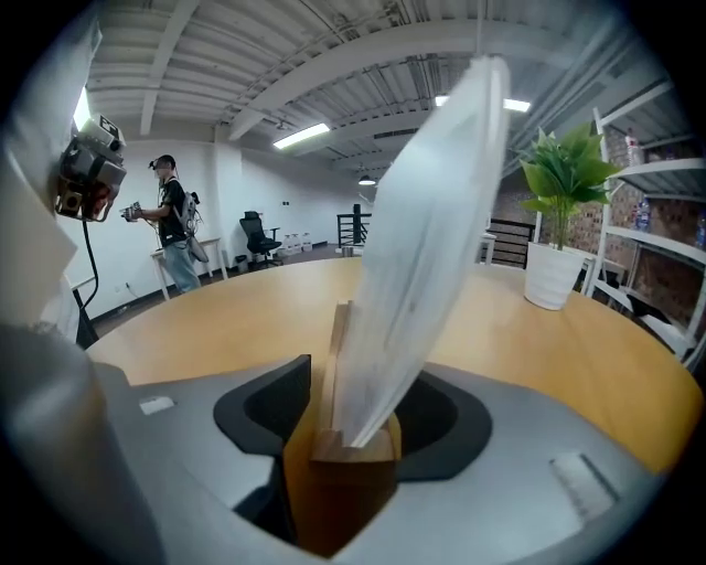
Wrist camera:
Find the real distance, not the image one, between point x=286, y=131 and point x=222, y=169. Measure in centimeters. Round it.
approx 171 centimeters
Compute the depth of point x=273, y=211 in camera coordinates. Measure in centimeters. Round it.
Roughly 400 centimeters.
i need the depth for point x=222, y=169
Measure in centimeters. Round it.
It's 245 centimeters away.
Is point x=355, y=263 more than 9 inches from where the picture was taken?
yes
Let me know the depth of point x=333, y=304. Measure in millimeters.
It's about 245 millimeters away.
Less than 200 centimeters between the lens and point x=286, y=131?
no
